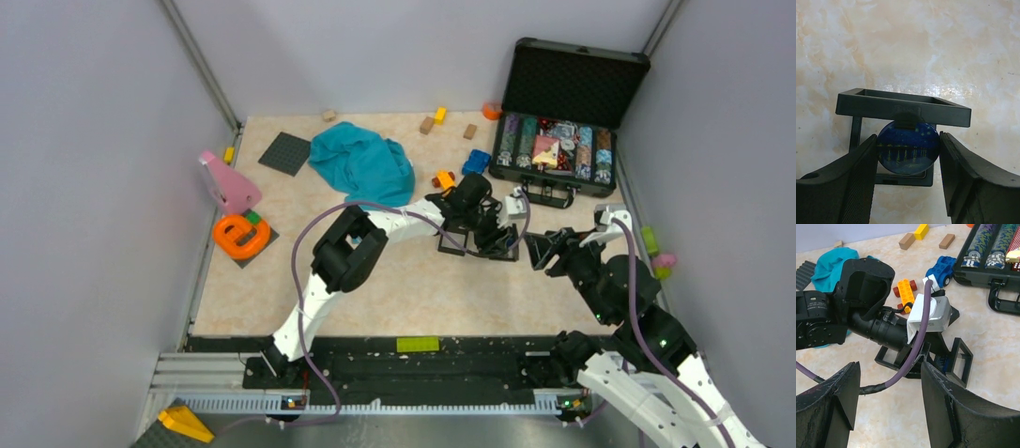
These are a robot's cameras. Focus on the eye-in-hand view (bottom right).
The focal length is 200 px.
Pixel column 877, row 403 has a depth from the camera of 42.5 centimetres.
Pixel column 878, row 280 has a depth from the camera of 26.7 centimetres.
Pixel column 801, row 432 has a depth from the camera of 5.3 centimetres.
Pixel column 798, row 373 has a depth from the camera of 53.4 centimetres.
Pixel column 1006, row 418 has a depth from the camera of 4.3 centimetres.
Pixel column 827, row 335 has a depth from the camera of 27.8 centimetres.
